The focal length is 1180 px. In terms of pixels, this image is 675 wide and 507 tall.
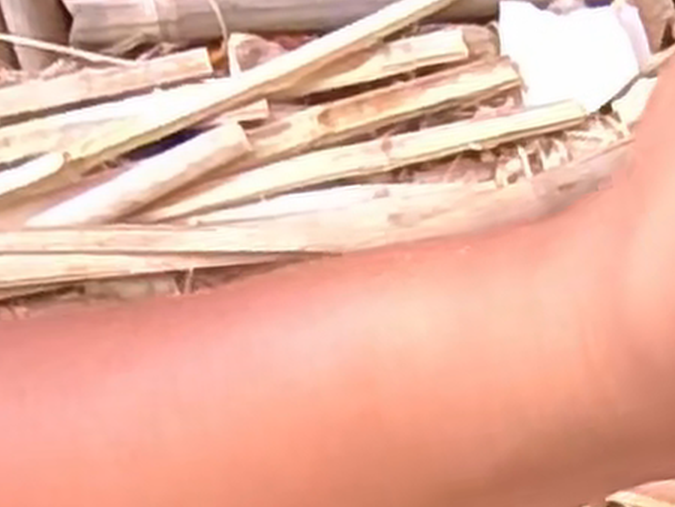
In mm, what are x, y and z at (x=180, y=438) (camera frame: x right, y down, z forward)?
(-30, 36, 226)

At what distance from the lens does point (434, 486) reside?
0.672 ft

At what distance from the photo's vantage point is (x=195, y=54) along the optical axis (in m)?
1.02

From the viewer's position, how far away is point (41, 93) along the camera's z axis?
3.334 ft

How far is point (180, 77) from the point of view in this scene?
101.5cm

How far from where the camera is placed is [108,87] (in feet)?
3.33

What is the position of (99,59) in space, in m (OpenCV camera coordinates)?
(-0.198, -0.161, 1.029)

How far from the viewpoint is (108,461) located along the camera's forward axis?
232 millimetres

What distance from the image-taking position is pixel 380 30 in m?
1.00

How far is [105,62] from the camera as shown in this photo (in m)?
1.03

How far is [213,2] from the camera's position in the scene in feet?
3.36
